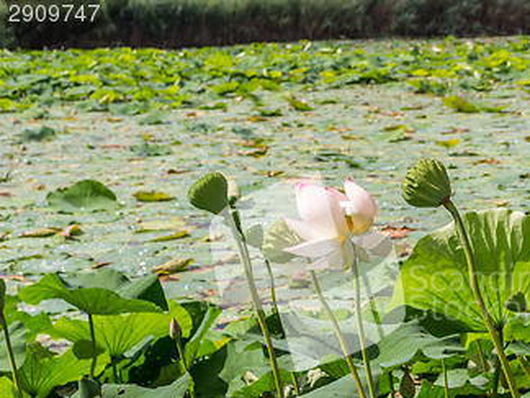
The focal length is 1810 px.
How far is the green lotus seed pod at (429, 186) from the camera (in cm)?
231.7
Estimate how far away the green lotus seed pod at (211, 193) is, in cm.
243.3
